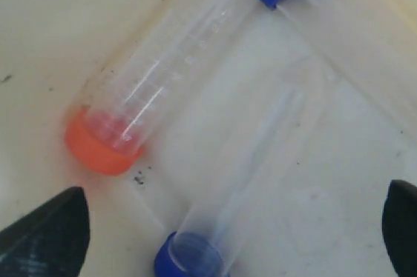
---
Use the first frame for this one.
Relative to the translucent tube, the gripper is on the right.
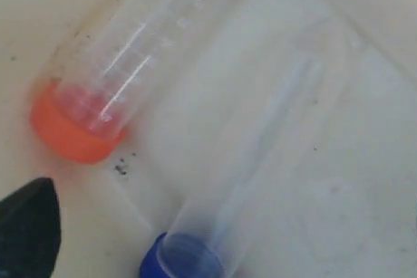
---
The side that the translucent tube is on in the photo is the left.
